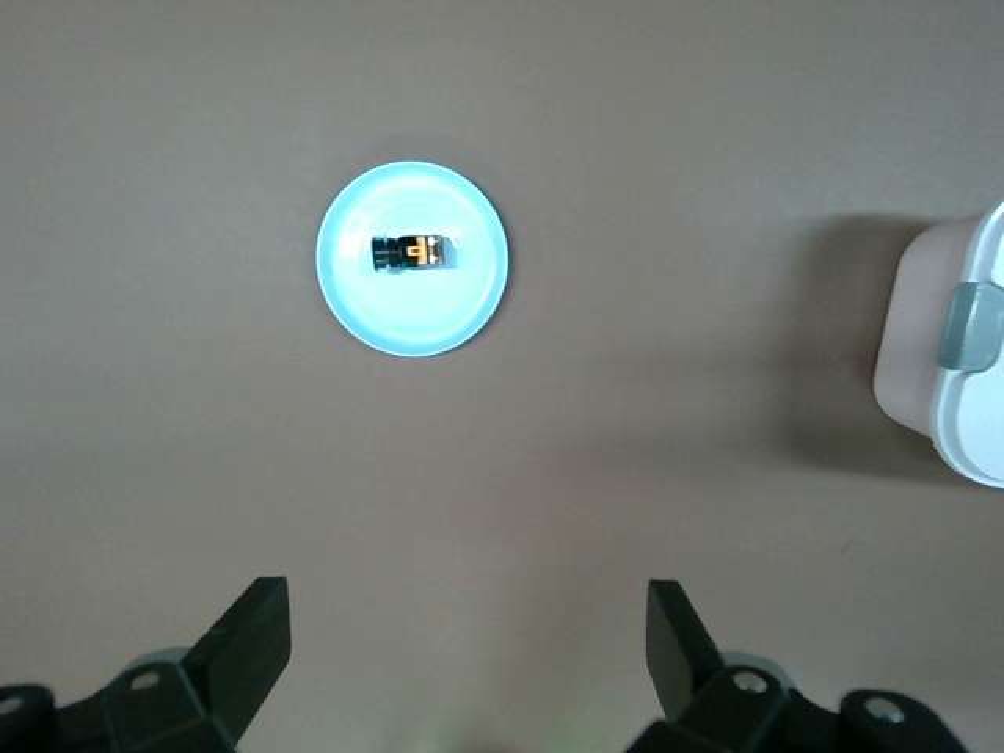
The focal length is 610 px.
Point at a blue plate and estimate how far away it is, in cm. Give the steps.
Position in the image: (413, 312)
Edge pixels: (412, 162), (412, 355)
Apparent size = 355 − 162 = 193 px
Real size ≈ 18.3 cm
Depth = focal length × real size ÷ apparent size = 610 × 18.3 ÷ 193 = 57.8 cm
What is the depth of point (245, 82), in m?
0.577
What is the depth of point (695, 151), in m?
0.574
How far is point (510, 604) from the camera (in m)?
0.657
